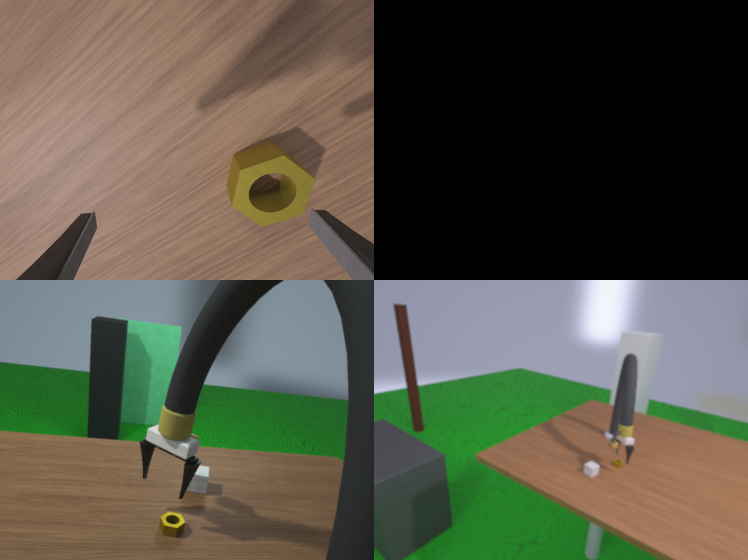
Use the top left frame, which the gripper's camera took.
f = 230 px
**Question:** My fingers vs the nut: how far apart, left to right, in millimeters?
**Answer:** 49 mm to the right

**Question:** From the fingertips, how far forward (along the gripper axis) is the nut, in millimeters?
**Answer:** 47 mm

